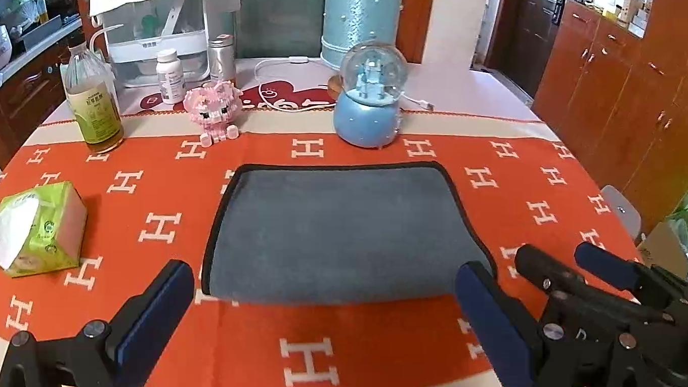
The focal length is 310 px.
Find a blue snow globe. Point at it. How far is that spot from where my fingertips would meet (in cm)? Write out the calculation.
Where the fingertips would meet: at (321, 256), depth ≈ 13.1 cm
Blue snow globe: at (375, 68), depth ≈ 40.8 cm
Ahead = object depth - fingertip depth = 40.8 - 13.1 = 27.7 cm
Right of the fingertips ≈ 7.4 cm
Down from the fingertips ≈ -18.2 cm
Straight-line distance = sqrt(ahead^2 + right^2 + down^2) = sqrt(27.7^2 + 7.4^2 + (-18.2)^2) = 34.0 cm
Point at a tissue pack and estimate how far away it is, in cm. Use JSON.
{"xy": [63, 212], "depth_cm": 26.6}
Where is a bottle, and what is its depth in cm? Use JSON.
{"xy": [170, 68], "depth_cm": 49.7}
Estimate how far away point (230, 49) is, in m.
0.520
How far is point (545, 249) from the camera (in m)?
0.332
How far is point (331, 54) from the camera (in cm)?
51.3
